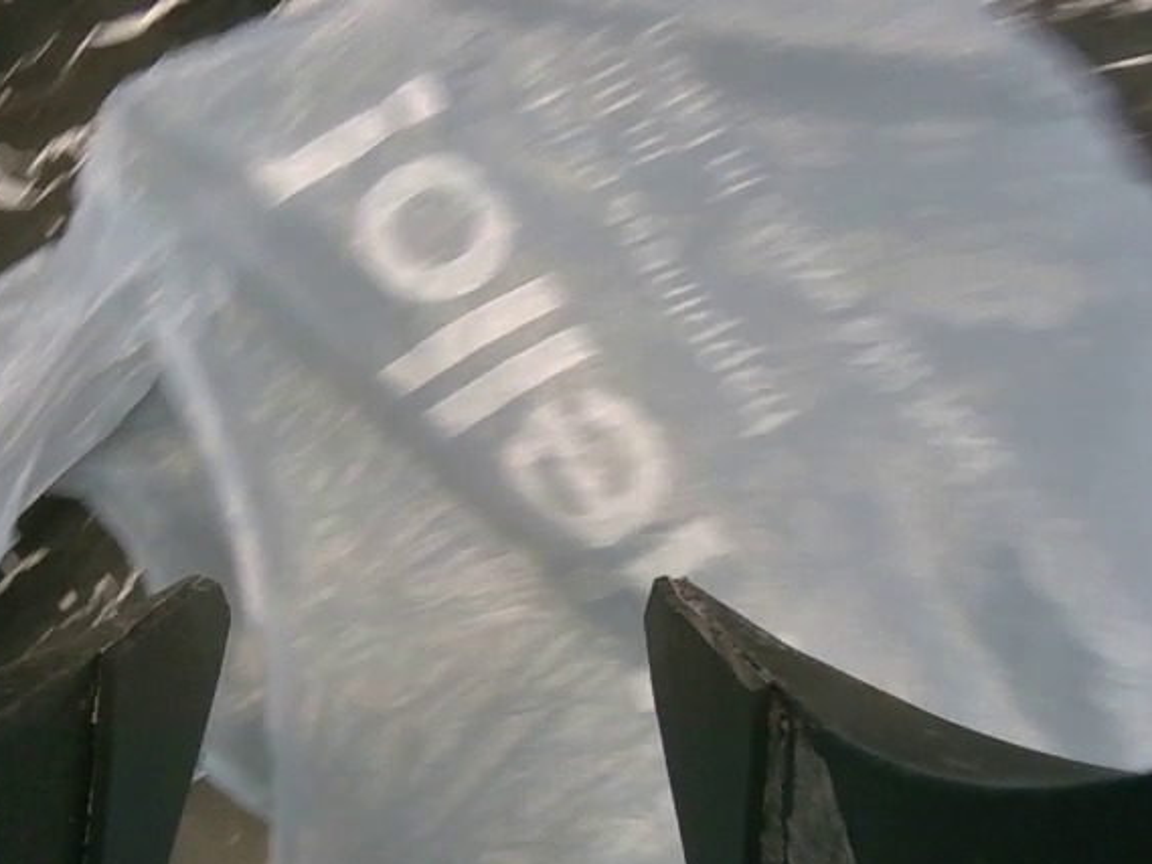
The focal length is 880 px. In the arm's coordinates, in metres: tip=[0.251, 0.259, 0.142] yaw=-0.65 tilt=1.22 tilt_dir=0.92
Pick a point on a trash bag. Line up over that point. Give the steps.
Trash bag: pixel (553, 302)
Spot straight below the gripper: (443, 692)
Gap right in the picture ≈ 0.031 m
Gap up in the picture ≈ 0.094 m
Picture right, in the arm's axes = (cos(yaw), sin(yaw)) = (cos(-0.65), sin(-0.65)) = (0.796, -0.605)
Picture up, in the arm's axes = (-sin(yaw), cos(yaw)) = (0.605, 0.796)
Move = gap right × picture right + gap up × picture up = 0.031 × (0.796, -0.605) + 0.094 × (0.605, 0.796) = (0.082, 0.056) m
New position = tip + move = (0.251, 0.259) + (0.082, 0.056) = (0.333, 0.315) m
Distance to move = √(0.082² + 0.056²) = 0.099 m
Lined up already (within 0.02 m)? 0.099 ≥ 0.02, so no
